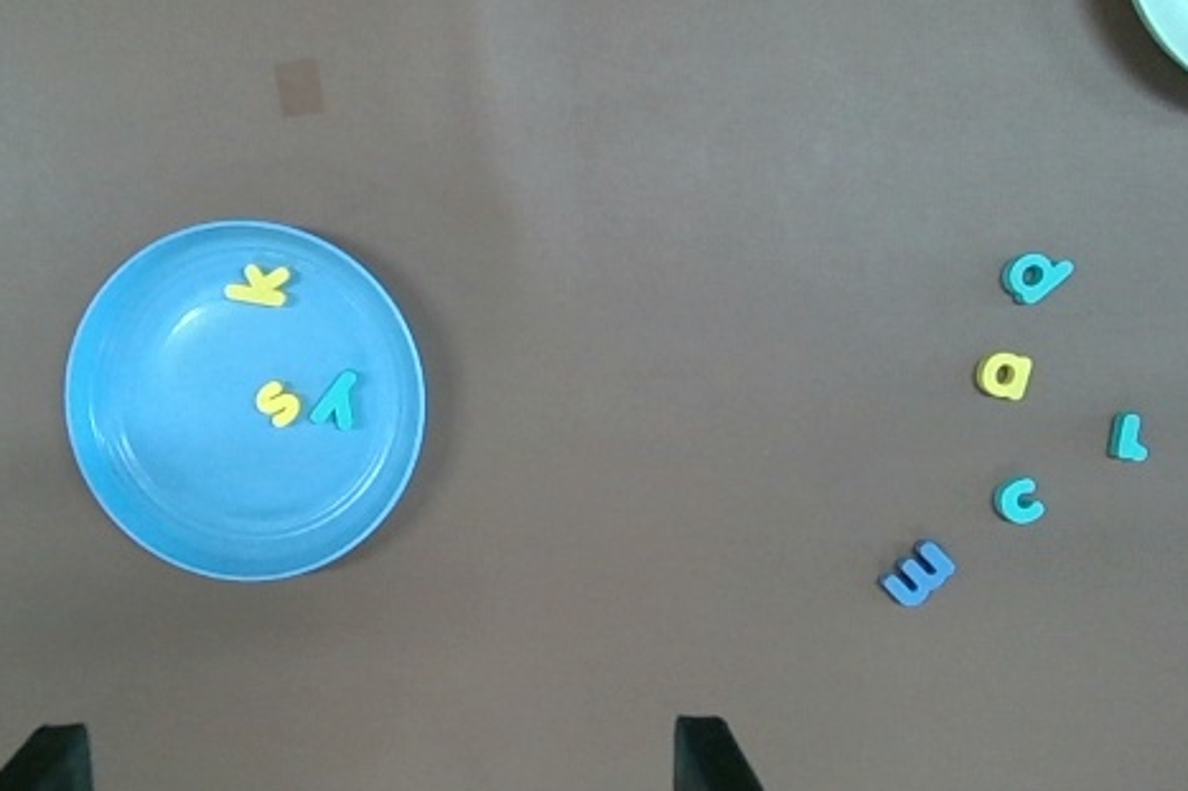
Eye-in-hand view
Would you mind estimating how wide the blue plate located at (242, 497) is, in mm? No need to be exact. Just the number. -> 196
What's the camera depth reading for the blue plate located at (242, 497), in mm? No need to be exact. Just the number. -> 562
